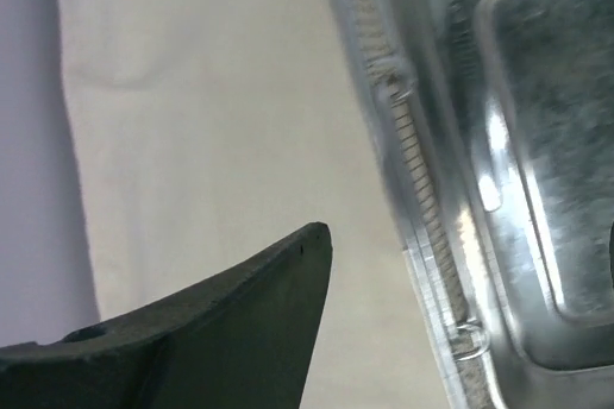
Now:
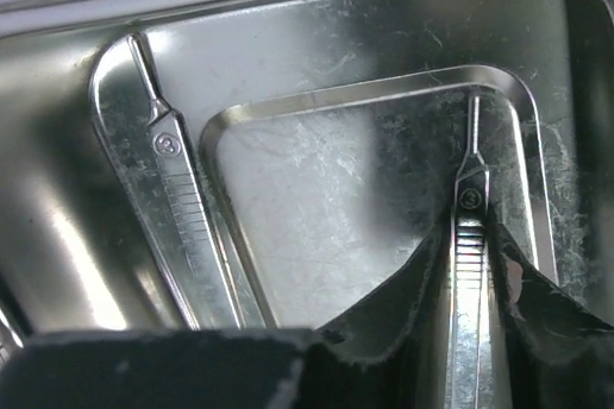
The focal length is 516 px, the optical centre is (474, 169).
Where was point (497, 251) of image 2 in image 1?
on the gripper
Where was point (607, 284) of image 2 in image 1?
out of view
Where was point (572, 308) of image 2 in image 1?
on the gripper
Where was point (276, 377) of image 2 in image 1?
on the gripper
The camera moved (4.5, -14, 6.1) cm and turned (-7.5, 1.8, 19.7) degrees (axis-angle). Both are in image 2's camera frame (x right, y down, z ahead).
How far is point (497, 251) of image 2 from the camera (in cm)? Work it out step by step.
Match in image 1: it moves with the camera, so can't triangulate
Estimated depth ≈ 11.6 cm
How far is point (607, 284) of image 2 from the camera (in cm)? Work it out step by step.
Match in image 1: out of view, so can't triangulate
Estimated depth ≈ 16.7 cm
